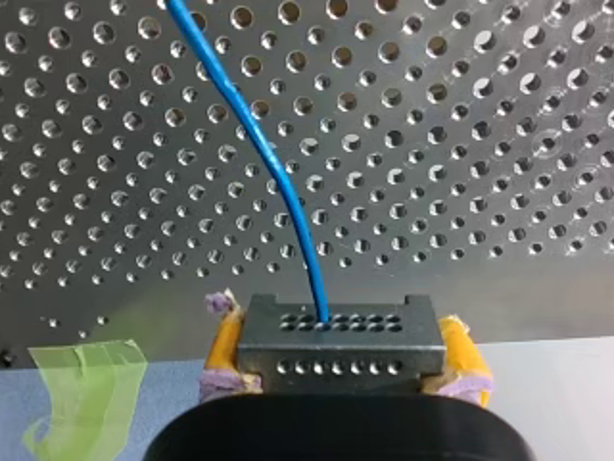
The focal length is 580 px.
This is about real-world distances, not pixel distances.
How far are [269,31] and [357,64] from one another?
0.130ft

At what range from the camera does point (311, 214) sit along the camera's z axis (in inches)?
11.65

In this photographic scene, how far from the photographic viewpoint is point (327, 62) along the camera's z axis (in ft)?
0.827

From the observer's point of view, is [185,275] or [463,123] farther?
[185,275]

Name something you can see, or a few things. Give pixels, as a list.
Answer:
- connector [332,325]

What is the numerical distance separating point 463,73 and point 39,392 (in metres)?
0.399

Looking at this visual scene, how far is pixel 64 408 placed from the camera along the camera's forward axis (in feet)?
1.251

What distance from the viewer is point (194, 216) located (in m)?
0.302

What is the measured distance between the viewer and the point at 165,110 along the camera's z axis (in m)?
0.271

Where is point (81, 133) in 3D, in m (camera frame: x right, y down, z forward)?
(-0.106, -0.046, 0.281)

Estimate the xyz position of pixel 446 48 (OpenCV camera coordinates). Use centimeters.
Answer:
(5.9, -7.7, 24.5)

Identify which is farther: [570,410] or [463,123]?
[570,410]

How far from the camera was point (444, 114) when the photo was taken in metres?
0.261

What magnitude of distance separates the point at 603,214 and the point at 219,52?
20.0 cm

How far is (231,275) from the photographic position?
12.70 inches

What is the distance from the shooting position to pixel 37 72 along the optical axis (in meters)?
0.265

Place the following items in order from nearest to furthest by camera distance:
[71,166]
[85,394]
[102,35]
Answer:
[102,35] → [71,166] → [85,394]

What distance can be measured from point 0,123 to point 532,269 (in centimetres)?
27.5
